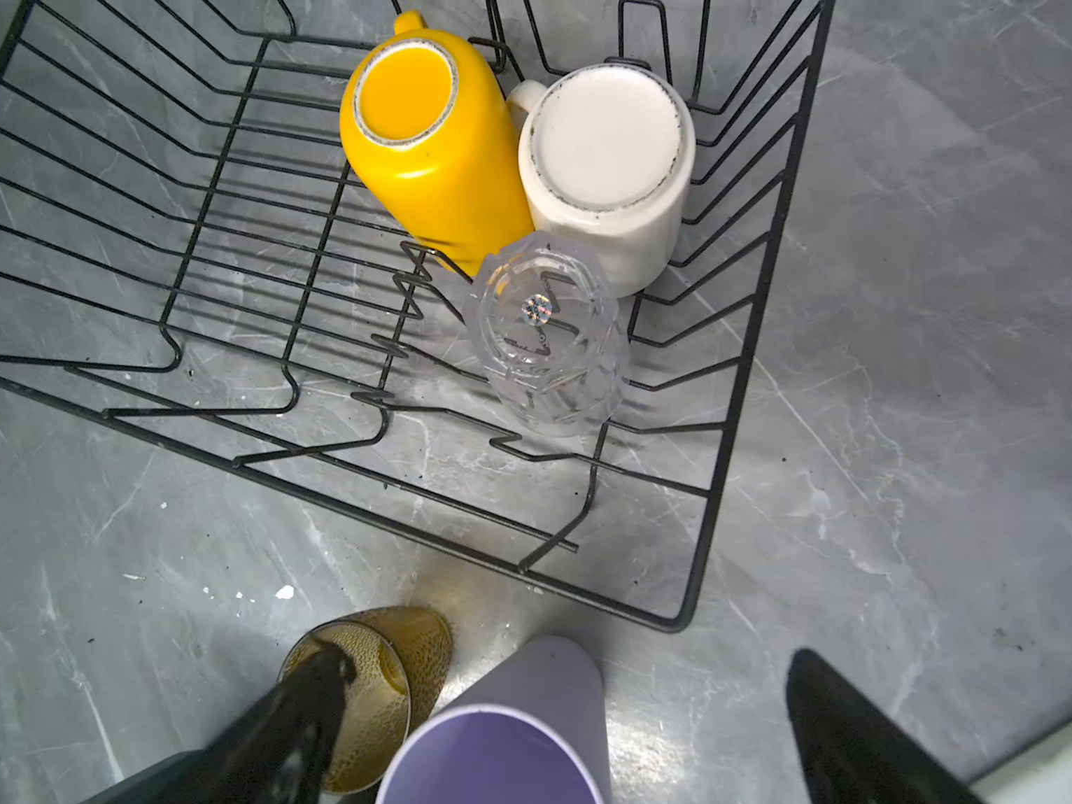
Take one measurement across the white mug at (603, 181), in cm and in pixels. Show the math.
True span ≈ 7.5 cm
Edge pixels: (526, 194), (692, 167)
Span in the image = √((692 − 526)² + (194 − 167)²) = 168 px
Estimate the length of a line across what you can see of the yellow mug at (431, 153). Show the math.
True span ≈ 7.3 cm
Edge pixels: (379, 200), (500, 92)
Span in the image = √((500 − 379)² + (200 − 92)²) = 162 px
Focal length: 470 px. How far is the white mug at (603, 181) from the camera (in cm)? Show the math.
Depth = focal length × true span ÷ span in the image = 470 × 7.5 ÷ 168 = 21.0 cm
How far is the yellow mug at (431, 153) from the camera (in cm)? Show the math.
Depth = focal length × true span ÷ span in the image = 470 × 7.3 ÷ 162 = 21.2 cm
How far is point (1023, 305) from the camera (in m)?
0.28
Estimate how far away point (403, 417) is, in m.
0.33
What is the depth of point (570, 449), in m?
0.31
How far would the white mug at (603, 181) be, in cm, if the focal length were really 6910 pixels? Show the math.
Depth = focal length × true span ÷ span in the image = 6910 × 7.5 ÷ 168 = 308.5 cm
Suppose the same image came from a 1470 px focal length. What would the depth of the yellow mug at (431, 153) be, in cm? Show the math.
Depth = focal length × true span ÷ span in the image = 1470 × 7.3 ÷ 162 = 66.2 cm
